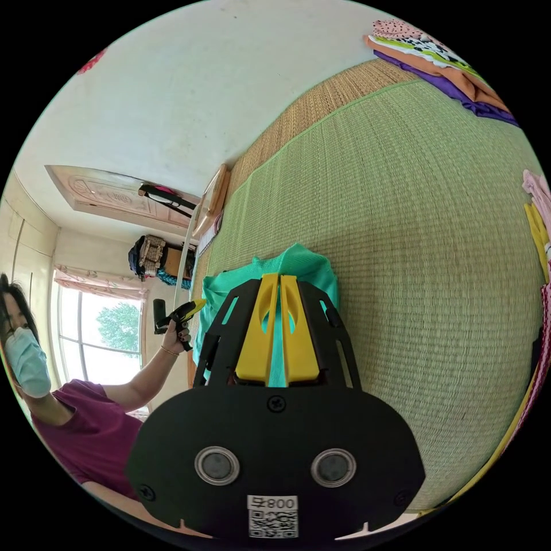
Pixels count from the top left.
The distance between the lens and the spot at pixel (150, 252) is 157.9 centimetres.
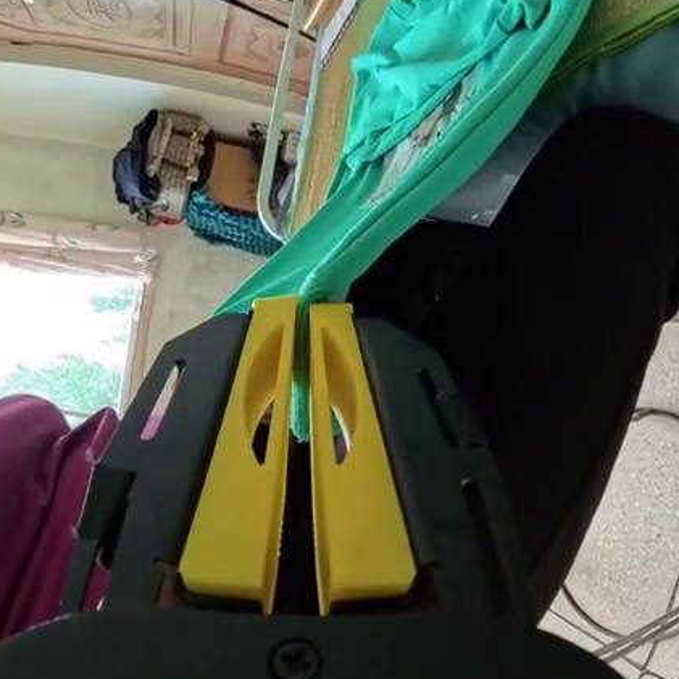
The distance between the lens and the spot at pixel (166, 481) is 7.0 centimetres.
